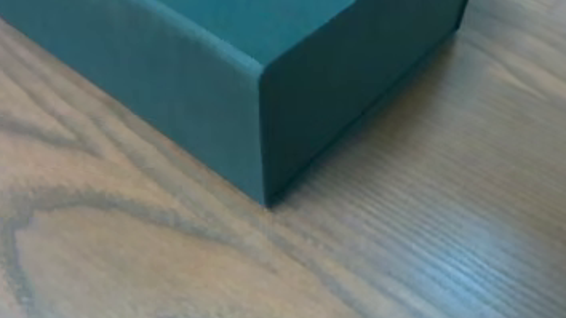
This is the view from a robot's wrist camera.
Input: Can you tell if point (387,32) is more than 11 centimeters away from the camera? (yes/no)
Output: Yes
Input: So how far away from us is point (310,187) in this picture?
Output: About 24.8 centimeters from the camera.
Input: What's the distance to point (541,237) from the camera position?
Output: The depth is 23.0 centimeters.
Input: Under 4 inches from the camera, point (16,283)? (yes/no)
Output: No
